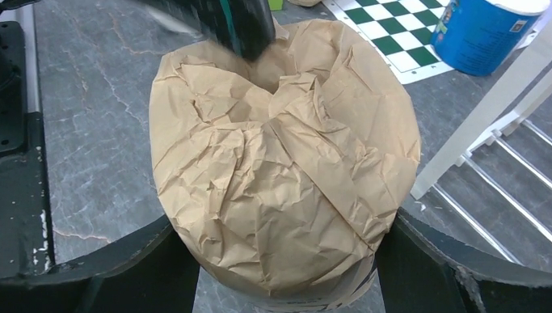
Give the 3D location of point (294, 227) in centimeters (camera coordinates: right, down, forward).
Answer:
(0.5, 1.9, 9.3)

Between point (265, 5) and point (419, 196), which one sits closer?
point (265, 5)

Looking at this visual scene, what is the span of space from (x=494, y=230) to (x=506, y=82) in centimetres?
18.1

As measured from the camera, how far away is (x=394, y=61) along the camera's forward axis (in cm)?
48.0

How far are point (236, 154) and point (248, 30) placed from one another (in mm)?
37

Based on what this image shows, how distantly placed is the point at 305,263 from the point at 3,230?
1.012ft

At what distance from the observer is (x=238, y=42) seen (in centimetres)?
10.6

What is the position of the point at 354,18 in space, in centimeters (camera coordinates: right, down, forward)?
(12.0, -21.1, 53.0)

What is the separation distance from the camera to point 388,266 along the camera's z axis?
120mm

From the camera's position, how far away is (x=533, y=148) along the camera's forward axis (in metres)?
0.41

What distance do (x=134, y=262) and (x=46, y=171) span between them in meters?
0.31

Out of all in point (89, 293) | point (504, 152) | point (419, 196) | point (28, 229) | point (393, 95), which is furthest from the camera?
point (504, 152)

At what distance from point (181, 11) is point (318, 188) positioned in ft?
0.21

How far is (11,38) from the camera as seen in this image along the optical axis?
414mm

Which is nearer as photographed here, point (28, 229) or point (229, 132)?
point (229, 132)

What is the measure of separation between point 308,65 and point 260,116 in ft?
0.10

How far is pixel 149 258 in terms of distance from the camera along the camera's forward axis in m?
0.09

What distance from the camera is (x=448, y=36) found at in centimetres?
46.9

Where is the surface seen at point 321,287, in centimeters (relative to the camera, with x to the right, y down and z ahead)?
(1.4, 3.9, 10.3)

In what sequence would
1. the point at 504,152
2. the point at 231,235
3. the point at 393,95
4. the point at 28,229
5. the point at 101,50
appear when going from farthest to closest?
the point at 101,50 → the point at 504,152 → the point at 28,229 → the point at 393,95 → the point at 231,235

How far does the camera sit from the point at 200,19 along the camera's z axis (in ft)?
0.33

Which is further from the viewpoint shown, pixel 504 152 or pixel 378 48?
pixel 378 48

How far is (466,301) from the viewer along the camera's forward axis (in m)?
0.07
